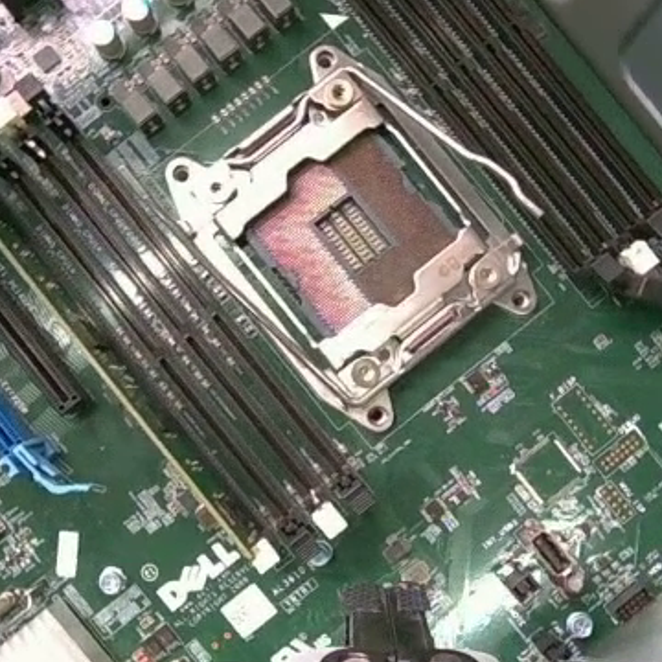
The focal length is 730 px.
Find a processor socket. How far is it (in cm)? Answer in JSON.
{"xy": [342, 221], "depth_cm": 21.9}
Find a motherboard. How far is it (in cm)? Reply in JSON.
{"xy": [192, 313], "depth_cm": 21.8}
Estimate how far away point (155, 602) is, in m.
0.22
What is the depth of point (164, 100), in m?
0.21
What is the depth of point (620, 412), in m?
0.22
